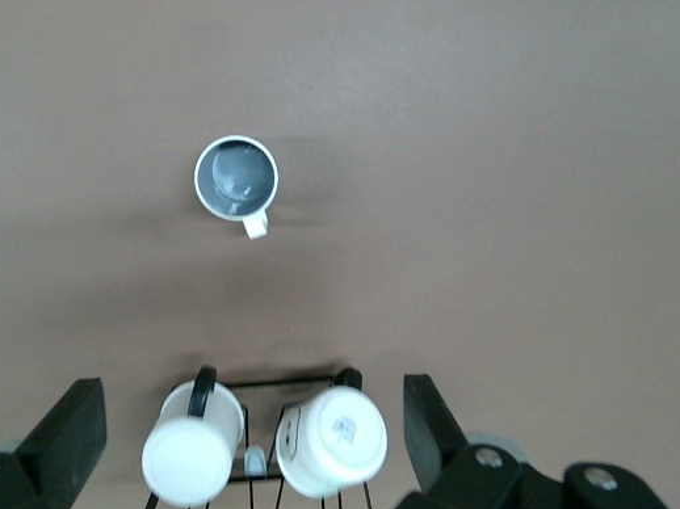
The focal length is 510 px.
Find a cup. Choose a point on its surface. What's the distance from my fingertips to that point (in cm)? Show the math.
Where the fingertips would meet: at (254, 385), depth ≈ 16.4 cm
Cup: at (193, 441), depth ≈ 48.1 cm
Forward = object depth − fingertip depth = 48.1 − 16.4 = 31.7 cm
Right of the fingertips ≈ -7.9 cm
Down from the fingertips ≈ 17.0 cm
Distance = √(forward² + right² + down²) = √(31.7² + (-7.9)² + 17.0²) = 36.8 cm
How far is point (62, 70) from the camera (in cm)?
57.6
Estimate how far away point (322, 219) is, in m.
0.600
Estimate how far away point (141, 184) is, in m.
0.595
